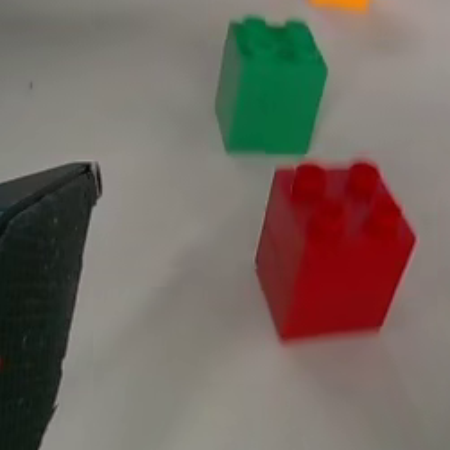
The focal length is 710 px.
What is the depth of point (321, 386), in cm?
18.5
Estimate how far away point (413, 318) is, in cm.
21.1
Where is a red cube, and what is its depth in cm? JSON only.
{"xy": [332, 246], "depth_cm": 17.8}
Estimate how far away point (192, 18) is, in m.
0.33
